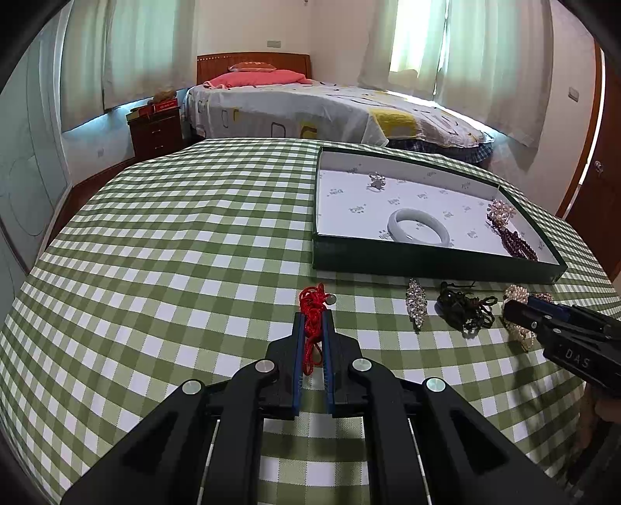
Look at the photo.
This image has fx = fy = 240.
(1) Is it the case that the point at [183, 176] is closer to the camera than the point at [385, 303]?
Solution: No.
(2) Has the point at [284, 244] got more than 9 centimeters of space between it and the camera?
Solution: Yes.
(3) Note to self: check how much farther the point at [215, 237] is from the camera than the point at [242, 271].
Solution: 2.8 centimeters.
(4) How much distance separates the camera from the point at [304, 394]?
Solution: 11.9 centimeters.
